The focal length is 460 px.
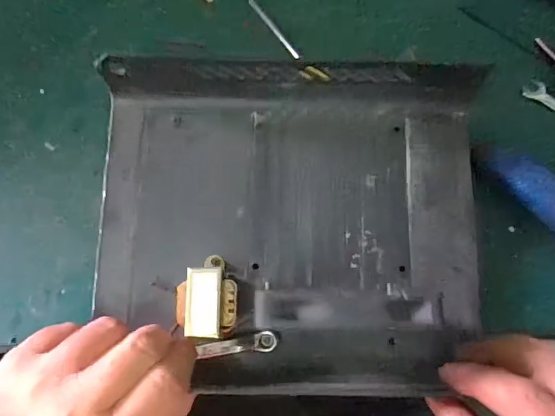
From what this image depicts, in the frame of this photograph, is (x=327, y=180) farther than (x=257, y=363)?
Yes

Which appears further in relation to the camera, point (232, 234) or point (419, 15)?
point (419, 15)

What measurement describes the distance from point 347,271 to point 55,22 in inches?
12.22

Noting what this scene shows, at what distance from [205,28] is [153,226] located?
7.54 inches

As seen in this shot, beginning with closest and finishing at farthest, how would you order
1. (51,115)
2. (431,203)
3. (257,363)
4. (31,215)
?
(257,363), (431,203), (31,215), (51,115)

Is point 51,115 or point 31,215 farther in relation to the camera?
point 51,115

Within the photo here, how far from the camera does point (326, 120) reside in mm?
300

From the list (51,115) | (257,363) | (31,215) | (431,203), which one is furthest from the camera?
(51,115)

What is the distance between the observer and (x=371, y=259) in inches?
10.80

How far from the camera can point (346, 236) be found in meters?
0.279

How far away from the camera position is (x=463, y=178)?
289 mm

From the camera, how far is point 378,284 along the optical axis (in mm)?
270

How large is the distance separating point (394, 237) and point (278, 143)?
0.092 m

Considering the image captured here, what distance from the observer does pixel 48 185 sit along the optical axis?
0.325 meters

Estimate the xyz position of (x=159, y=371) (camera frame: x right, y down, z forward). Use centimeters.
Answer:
(-5.3, 7.3, 20.2)

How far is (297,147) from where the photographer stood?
0.294 metres

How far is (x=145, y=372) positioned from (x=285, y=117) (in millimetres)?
175

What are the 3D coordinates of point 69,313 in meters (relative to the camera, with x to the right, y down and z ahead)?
(-0.131, 0.067, 0.289)

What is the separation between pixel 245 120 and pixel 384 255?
0.121 metres

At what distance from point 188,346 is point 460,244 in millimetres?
170

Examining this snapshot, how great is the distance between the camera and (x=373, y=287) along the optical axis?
270 mm

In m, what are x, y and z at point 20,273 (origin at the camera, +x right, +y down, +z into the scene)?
(-0.168, 0.044, 0.300)

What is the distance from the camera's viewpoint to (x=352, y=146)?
295 mm
